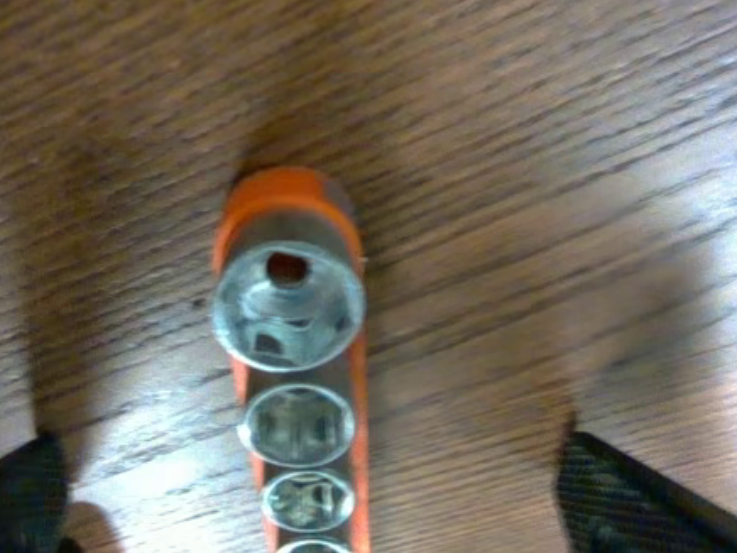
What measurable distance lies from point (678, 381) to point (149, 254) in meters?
0.084

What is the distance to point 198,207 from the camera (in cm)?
7.1

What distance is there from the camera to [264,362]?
0.059m

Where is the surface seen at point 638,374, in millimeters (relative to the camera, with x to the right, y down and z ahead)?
(43, 16, 91)

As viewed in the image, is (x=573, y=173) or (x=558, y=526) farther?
(x=558, y=526)

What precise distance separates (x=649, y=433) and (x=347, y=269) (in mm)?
70

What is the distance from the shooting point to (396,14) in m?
0.062

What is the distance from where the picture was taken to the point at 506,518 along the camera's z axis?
10.6cm

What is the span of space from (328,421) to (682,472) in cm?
7.4

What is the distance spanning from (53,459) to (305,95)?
71 mm

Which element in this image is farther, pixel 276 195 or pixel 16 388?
pixel 16 388

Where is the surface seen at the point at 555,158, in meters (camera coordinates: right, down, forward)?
(0.024, -0.015, 0.072)

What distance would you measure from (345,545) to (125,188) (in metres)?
0.057

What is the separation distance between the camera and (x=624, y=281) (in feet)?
0.270

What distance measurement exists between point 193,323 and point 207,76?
0.035m

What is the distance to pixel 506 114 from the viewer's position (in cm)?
6.9

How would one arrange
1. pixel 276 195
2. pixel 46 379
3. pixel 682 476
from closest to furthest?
pixel 276 195 → pixel 46 379 → pixel 682 476

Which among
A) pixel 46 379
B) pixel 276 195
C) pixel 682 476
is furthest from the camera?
pixel 682 476

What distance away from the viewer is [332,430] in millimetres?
66

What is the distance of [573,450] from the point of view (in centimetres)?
9.4

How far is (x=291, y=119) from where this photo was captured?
0.066 meters

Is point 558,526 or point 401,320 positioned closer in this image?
point 401,320

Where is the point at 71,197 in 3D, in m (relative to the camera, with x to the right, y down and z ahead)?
(-0.039, -0.010, 0.069)
